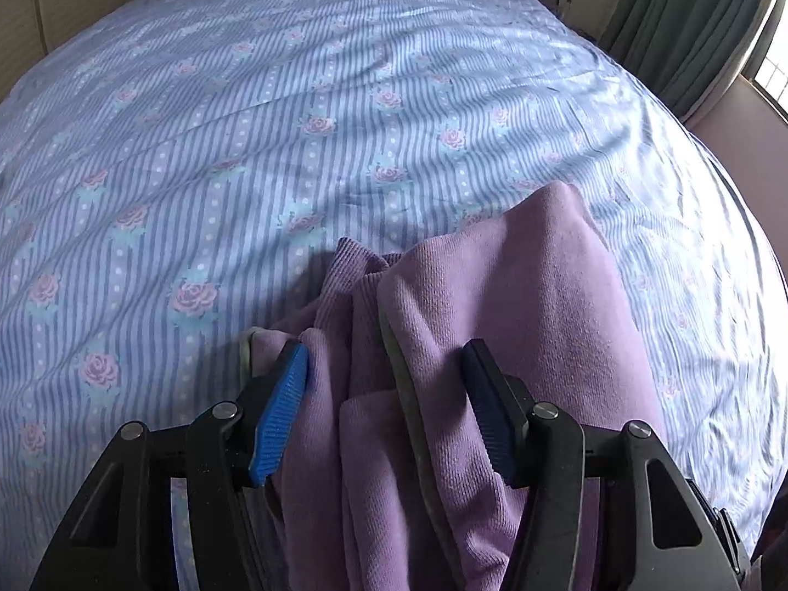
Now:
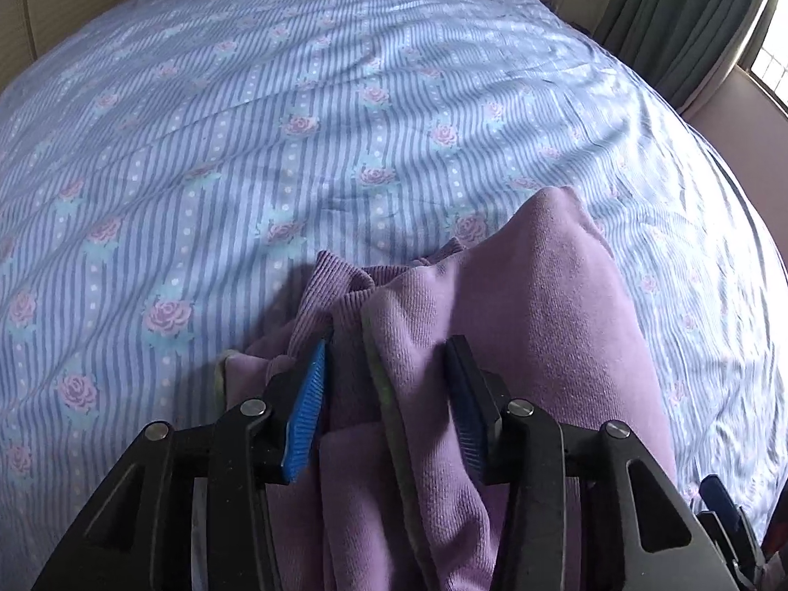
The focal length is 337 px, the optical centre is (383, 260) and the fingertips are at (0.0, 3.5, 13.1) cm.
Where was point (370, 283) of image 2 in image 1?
[386, 266]
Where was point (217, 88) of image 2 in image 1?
[237, 87]
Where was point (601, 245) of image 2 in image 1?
[601, 241]
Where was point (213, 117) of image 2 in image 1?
[235, 115]
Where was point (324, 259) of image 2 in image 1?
[345, 244]
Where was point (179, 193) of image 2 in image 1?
[205, 185]
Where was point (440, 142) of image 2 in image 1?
[448, 145]
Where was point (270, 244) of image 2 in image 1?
[291, 234]
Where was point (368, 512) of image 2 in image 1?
[384, 471]
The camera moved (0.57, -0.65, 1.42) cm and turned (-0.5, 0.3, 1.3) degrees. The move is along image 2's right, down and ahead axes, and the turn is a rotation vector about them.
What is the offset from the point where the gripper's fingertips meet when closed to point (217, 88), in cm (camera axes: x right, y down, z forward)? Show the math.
In image 1: (237, 87)
Lens distortion: too large to triangulate
Depth: about 22.3 cm
Right of the camera: about -13.5 cm
Down from the camera: about -13.9 cm
Offset = (right, down, depth) - fingertips = (-13.5, -13.9, 22.3) - (0.0, 3.5, 13.1) = (-13.5, -17.4, 9.2) cm
Would closing now pinch that exact spot? no
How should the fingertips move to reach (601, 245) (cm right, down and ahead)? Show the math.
In image 1: (601, 241)
Lens distortion: too large to triangulate
Depth: about 13.8 cm
Right of the camera: about 10.5 cm
Down from the camera: about -0.7 cm
Offset = (right, down, depth) - fingertips = (10.5, -0.7, 13.8) - (0.0, 3.5, 13.1) = (10.5, -4.2, 0.7) cm
Would closing now pinch that exact spot? no
